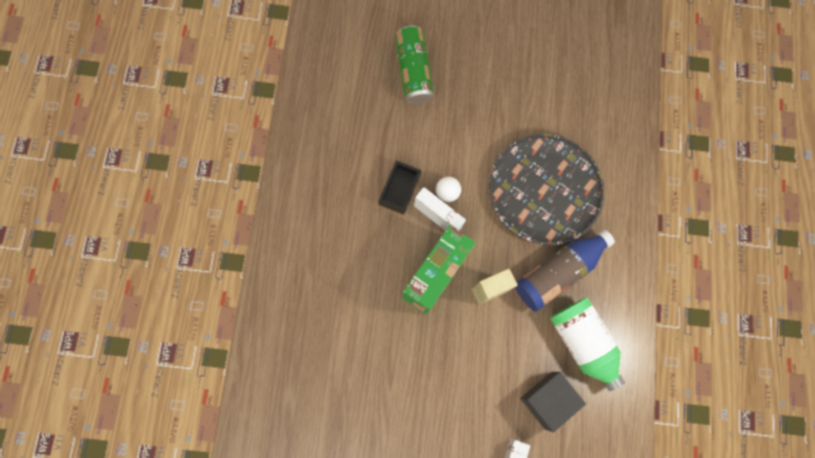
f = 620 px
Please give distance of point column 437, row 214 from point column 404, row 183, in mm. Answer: 99 mm
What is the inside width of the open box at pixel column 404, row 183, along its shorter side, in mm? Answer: 38 mm
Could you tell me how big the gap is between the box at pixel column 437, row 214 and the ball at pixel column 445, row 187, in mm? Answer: 13 mm
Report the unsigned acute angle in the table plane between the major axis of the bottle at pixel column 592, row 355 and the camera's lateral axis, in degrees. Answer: 61°
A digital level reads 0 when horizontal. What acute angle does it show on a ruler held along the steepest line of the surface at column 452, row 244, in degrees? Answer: 0°
